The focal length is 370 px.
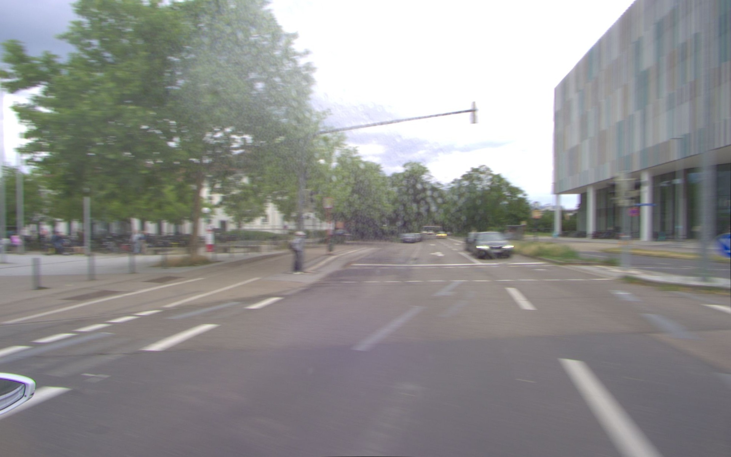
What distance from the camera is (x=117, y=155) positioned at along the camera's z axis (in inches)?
451

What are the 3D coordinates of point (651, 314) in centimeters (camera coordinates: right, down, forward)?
(503, 134, 658)

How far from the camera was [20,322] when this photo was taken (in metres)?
6.94

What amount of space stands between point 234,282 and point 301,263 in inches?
138

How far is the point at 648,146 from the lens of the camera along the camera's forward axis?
41915mm

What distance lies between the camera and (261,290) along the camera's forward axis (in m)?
10.9

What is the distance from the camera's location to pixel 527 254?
21214 mm

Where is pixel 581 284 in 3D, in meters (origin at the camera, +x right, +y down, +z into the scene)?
(6.01, 1.32, 10.43)

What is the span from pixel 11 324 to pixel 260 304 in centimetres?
429

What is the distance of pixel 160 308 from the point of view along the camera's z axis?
325 inches

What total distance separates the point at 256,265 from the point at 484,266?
402 inches

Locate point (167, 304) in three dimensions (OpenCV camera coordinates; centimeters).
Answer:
(-461, 154, 868)

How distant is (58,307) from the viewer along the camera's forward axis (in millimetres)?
8121

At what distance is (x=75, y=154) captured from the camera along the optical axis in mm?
11785

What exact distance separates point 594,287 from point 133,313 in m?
10.9

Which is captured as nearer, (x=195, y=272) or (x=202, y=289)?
(x=202, y=289)

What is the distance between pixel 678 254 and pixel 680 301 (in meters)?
20.8

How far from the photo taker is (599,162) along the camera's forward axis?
53799mm

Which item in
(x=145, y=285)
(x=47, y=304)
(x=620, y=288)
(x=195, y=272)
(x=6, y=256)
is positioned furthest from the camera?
(x=6, y=256)

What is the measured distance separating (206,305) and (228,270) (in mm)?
6656

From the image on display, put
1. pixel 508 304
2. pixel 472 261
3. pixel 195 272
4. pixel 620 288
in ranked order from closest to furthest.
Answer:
pixel 508 304 → pixel 620 288 → pixel 195 272 → pixel 472 261

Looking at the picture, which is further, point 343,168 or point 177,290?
point 343,168

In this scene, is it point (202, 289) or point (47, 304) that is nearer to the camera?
point (47, 304)
